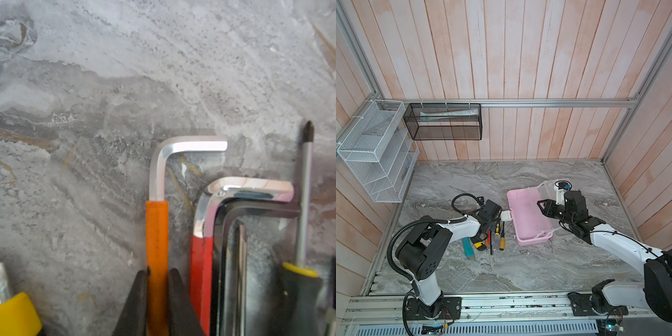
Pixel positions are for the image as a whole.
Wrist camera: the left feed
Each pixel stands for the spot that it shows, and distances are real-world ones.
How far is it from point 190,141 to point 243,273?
0.230 feet

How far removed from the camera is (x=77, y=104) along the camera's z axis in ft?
0.344

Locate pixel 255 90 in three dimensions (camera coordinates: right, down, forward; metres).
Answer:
(0.051, -0.043, 0.116)

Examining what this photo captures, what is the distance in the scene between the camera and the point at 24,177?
97 millimetres

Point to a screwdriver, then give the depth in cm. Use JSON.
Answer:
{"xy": [302, 204], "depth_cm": 10.6}

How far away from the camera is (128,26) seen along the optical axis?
0.373ft

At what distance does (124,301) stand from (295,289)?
0.084 metres

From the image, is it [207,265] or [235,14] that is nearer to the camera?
[207,265]

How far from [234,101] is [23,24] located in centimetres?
13.1

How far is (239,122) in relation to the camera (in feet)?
0.370

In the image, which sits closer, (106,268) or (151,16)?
(106,268)

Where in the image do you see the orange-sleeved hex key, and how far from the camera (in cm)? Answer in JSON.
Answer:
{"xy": [156, 232], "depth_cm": 9.0}

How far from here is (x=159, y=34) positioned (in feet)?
0.377

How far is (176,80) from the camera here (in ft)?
0.368

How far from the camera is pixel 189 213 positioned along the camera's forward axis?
103mm

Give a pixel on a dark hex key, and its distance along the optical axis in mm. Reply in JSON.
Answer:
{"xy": [225, 232], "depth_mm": 100}

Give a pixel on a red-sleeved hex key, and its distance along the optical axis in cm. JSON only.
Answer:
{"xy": [201, 255], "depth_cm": 9.1}

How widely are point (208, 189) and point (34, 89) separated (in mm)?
109

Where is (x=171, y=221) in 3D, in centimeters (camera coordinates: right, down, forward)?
(0.2, 2.7, 10.2)

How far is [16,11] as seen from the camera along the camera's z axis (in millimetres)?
108

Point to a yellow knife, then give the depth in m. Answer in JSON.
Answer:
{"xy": [1, 317], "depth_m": 0.079}
